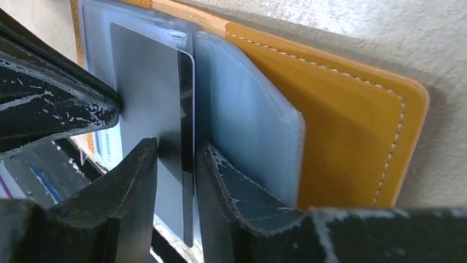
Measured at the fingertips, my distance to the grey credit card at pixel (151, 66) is 3.5 cm.
